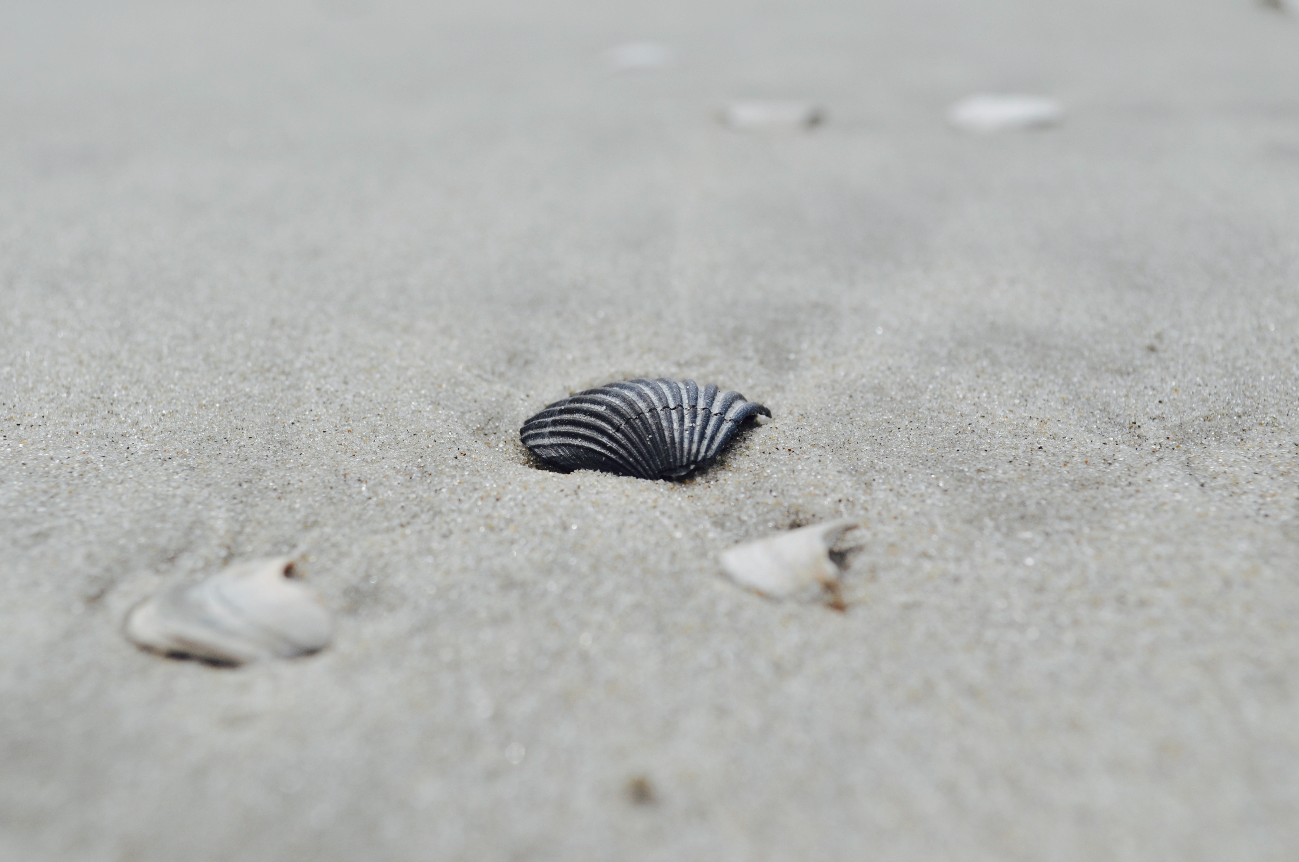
Given the dark ribbed seashell and the white shell fragment at (235, 617), return the one farther from the camera.
=> Between the dark ribbed seashell and the white shell fragment at (235, 617), the more distant from the lens is the dark ribbed seashell.
What is the longest measurement of the dark ribbed seashell in cm?
=> The longest side of the dark ribbed seashell is approximately 4 centimeters.
